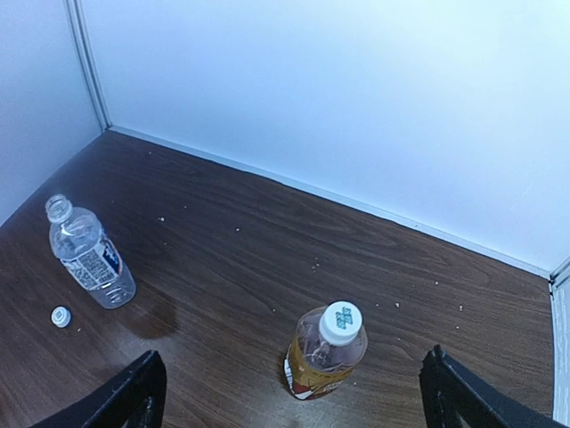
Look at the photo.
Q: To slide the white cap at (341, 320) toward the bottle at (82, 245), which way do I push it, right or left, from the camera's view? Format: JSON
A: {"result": "left"}
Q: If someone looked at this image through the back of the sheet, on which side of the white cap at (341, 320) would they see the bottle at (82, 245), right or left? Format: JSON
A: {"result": "right"}
